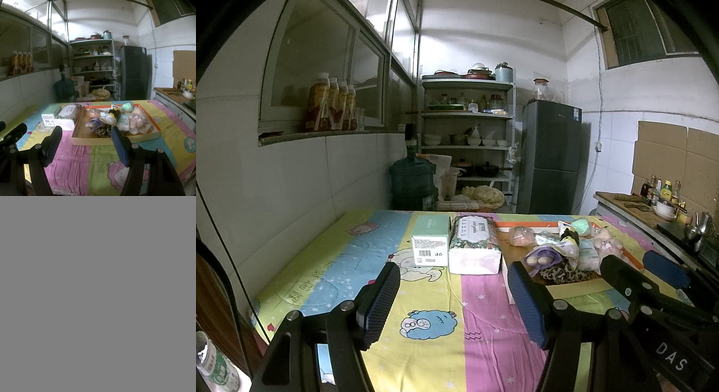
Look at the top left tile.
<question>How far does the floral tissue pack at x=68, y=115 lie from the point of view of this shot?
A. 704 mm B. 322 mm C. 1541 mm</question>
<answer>B</answer>
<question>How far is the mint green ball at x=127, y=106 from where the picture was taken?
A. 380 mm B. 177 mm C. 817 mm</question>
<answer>A</answer>
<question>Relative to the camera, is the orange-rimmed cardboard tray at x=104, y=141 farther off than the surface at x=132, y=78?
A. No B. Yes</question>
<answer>A</answer>
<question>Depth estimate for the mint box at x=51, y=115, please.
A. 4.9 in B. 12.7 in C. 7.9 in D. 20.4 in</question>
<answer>B</answer>
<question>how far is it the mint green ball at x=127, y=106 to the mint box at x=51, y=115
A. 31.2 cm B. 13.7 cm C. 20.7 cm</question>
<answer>A</answer>
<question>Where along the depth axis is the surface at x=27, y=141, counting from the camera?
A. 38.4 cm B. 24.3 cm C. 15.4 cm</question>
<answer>B</answer>
